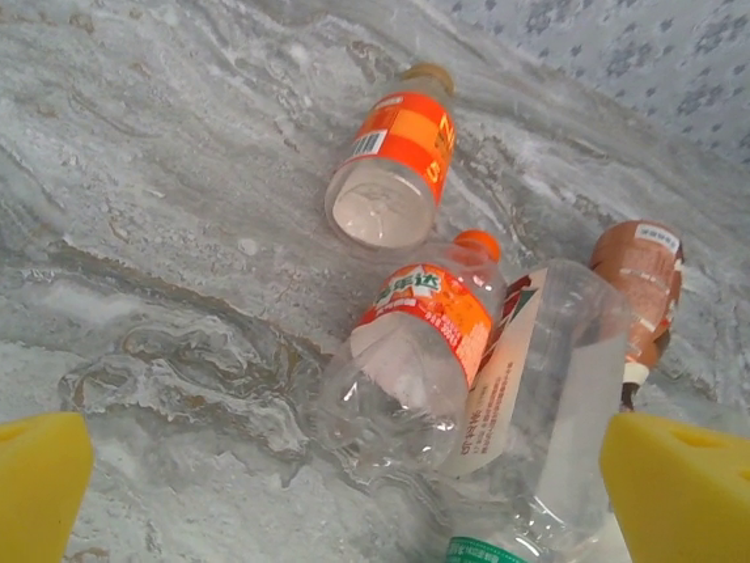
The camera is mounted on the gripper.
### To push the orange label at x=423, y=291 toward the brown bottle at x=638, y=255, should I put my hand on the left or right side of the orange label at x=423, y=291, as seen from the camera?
left

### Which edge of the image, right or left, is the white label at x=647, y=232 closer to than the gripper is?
right

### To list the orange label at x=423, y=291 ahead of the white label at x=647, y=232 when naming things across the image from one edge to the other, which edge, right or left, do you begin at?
left

